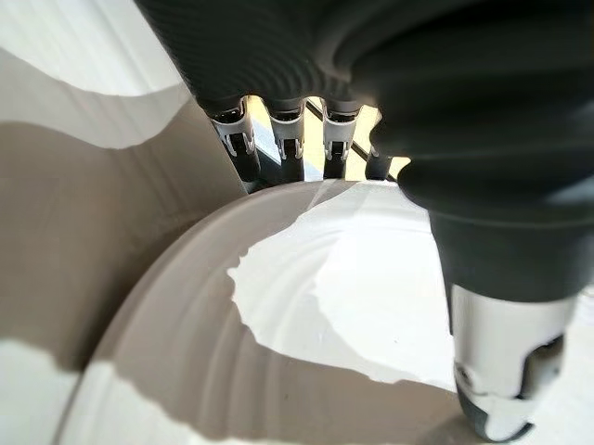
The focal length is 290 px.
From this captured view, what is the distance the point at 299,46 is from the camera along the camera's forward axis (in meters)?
0.063

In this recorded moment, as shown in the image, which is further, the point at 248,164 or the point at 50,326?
the point at 248,164

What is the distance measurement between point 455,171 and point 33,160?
0.435 feet

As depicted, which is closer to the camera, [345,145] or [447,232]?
[447,232]

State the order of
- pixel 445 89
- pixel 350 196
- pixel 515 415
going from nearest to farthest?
pixel 445 89 < pixel 515 415 < pixel 350 196

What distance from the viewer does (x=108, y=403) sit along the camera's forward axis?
0.285ft

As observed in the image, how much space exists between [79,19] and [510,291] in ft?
0.659

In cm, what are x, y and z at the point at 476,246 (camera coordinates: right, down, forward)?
(3.6, 0.1, 6.0)

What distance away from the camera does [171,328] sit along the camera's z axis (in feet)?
0.351

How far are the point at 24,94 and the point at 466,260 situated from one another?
15.7 cm

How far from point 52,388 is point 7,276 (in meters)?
0.036

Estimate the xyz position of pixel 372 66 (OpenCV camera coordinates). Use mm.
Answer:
(13, -33, 55)

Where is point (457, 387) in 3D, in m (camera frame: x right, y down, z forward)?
(0.048, 0.046, 0.091)

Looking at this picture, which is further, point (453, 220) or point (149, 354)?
point (149, 354)

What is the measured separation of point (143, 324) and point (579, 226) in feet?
0.388

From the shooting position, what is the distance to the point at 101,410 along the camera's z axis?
85mm

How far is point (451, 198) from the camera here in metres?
0.058

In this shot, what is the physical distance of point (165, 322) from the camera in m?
0.106

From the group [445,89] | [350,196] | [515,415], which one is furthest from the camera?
[350,196]

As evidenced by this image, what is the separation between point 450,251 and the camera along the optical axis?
6.6 cm

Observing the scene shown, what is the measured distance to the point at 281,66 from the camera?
0.072 metres

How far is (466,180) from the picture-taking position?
2.21 inches

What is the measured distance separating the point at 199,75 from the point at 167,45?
10 millimetres
